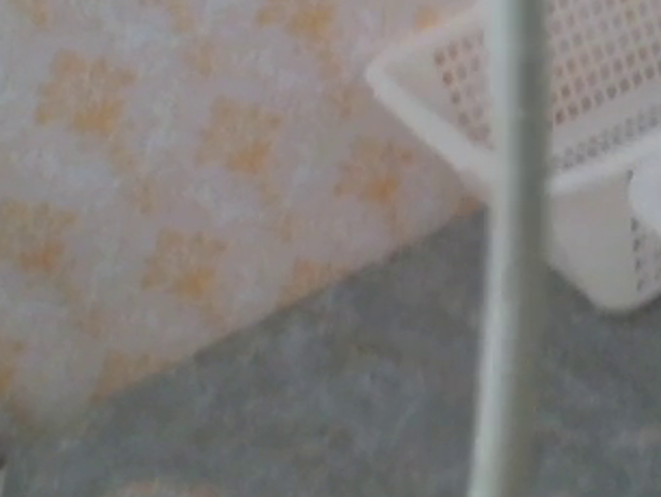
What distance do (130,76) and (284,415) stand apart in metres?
0.223

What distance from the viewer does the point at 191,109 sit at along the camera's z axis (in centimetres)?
54.0

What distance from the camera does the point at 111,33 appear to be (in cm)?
51.2

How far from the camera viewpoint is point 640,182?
11.98 inches

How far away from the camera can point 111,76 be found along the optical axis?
0.522m

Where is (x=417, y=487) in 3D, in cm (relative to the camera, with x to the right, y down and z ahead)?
(3.9, 10.6, 36.9)

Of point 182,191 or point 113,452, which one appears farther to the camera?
point 182,191

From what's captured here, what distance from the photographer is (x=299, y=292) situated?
1.985 feet

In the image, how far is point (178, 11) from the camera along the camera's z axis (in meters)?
0.517

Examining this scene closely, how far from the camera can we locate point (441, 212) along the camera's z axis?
23.98 inches

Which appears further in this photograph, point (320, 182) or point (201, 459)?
point (320, 182)

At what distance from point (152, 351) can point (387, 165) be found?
0.205 m

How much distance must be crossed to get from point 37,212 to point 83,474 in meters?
0.163

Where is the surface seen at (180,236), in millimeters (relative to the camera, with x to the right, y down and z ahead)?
(-96, -7, 569)

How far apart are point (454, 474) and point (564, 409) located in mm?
58

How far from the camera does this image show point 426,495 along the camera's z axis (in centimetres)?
36.2

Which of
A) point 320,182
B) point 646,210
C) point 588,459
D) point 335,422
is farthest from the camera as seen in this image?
point 320,182
